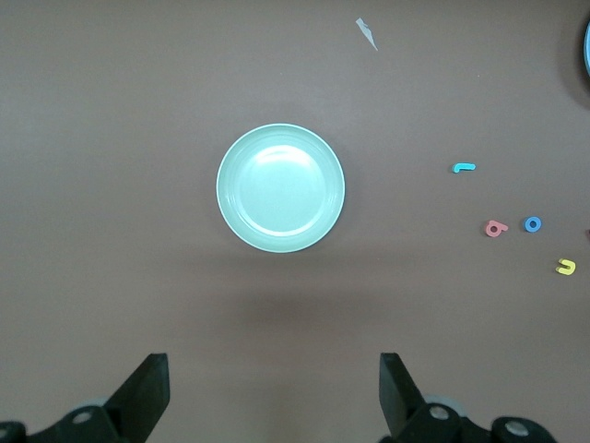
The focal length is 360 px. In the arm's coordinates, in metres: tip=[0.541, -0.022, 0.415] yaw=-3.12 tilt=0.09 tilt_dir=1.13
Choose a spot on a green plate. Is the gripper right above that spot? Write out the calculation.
Green plate: pixel (279, 186)
Going straight down, the gripper lands at: (302, 219)
Gap right in the image: about -0.035 m
Gap up in the image: about 0.054 m
Image right, in the arm's axes = (cos(yaw), sin(yaw)) = (cos(-3.12), sin(-3.12)) = (-1.000, -0.022)
Image up, in the arm's axes = (-sin(yaw), cos(yaw)) = (0.022, -1.000)
Move = gap right * image right + gap up * image up = -0.035 * (-1.000, -0.022) + 0.054 * (0.022, -1.000) = (0.036, -0.053) m
New position = tip + move = (0.541, -0.022) + (0.036, -0.053) = (0.577, -0.075) m
Length of the move = sqrt(0.036^2 + (-0.053)^2) = 0.064 m
Lined up (within 0.02 m)? 0.064 >= 0.02, so no
